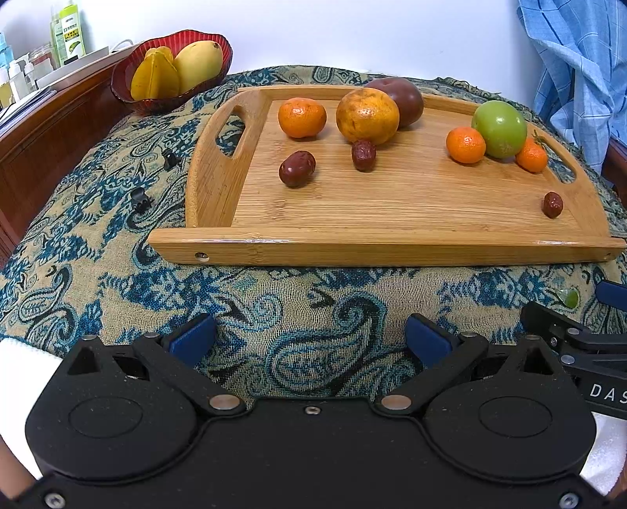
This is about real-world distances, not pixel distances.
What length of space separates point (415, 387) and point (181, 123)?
1.150ft

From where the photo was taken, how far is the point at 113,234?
191 millimetres

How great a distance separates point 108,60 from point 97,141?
0.171m

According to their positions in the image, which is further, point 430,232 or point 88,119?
point 88,119

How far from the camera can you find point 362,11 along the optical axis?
475mm

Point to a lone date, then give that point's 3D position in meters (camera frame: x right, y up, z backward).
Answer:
[553,204], at (0.201, 0.036, -0.180)

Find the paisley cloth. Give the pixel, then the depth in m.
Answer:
(274,313), 0.150 m

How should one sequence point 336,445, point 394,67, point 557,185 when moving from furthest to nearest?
point 394,67, point 557,185, point 336,445

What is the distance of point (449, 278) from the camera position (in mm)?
161

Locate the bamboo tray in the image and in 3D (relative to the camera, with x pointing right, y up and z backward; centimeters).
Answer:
[392,251], at (4.3, -0.2, -15.2)

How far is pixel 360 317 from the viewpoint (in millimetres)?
153

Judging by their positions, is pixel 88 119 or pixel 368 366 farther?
pixel 88 119

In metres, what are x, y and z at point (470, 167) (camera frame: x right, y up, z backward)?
(0.142, 0.071, -0.229)

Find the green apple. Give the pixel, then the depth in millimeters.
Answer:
[500,128], 211 millimeters

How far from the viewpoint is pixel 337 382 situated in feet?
0.433

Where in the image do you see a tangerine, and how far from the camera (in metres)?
(302, 118), 0.228 metres

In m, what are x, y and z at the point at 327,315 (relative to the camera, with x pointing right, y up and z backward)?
(0.008, -0.036, -0.152)

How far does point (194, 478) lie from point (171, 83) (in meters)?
0.459

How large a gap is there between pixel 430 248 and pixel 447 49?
2.111 feet

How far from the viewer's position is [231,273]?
167mm

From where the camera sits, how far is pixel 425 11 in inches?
17.95

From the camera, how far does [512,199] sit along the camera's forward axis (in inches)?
7.96
